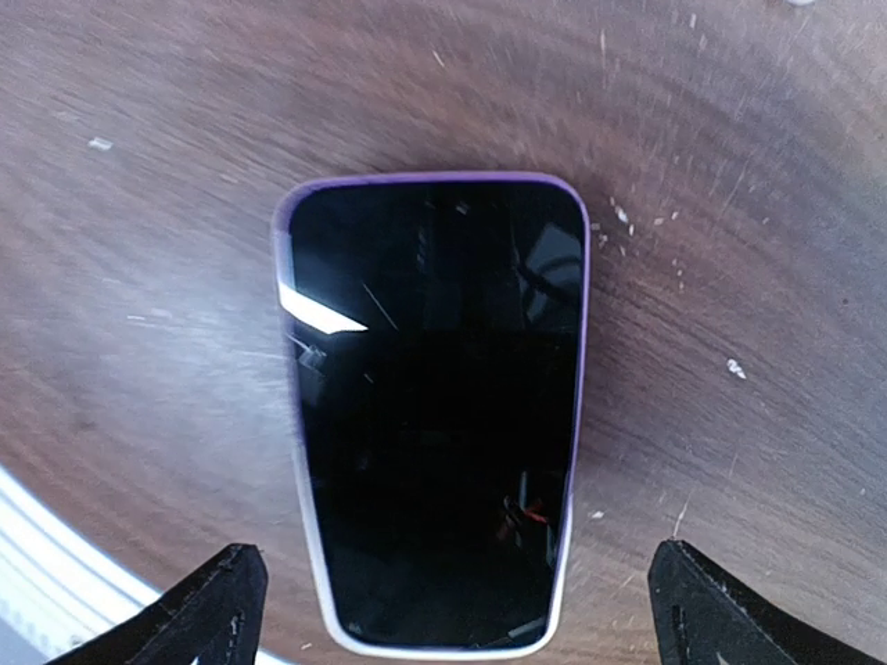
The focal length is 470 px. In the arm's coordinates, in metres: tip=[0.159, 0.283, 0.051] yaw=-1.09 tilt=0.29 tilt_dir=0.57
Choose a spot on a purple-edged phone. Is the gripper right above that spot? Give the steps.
Purple-edged phone: at (433, 290)
Where the gripper would land: (461, 505)
Offset right in the picture ~ -0.006 m
Offset up in the picture ~ 0.062 m
Picture right, in the arm's axes = (cos(yaw), sin(yaw)) = (cos(-1.09), sin(-1.09)) = (0.462, -0.887)
Picture up, in the arm's axes = (-sin(yaw), cos(yaw)) = (0.887, 0.462)
Move = offset right * picture right + offset up * picture up = -0.006 * (0.462, -0.887) + 0.062 * (0.887, 0.462) = (0.052, 0.034) m
Goal = tip + move = (0.159, 0.283) + (0.052, 0.034) = (0.211, 0.317) m
Distance to move = sqrt(0.052**2 + 0.034**2) = 0.062 m
Lined up (within 0.02 m)? 0.062 >= 0.02, so no
